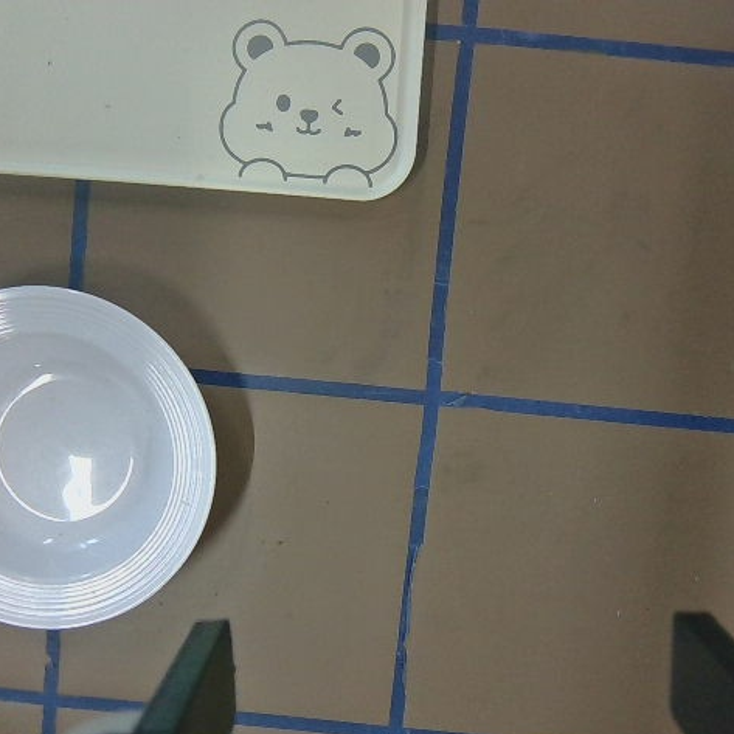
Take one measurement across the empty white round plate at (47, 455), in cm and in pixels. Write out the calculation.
Real size ~ 22.3 cm
Opposite edges: (55, 287), (55, 629)
Size in pixels = 629 - 287 = 342 px
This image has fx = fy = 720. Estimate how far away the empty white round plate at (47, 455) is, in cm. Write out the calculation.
Distance = focal length * real size / size in pixels = 720 * 22.3 / 342 = 46.9 cm
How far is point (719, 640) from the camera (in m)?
0.132
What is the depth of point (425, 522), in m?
0.497
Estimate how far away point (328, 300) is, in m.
0.485
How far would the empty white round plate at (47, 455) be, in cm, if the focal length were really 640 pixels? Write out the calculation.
Distance = focal length * real size / size in pixels = 640 * 22.3 / 342 = 41.7 cm
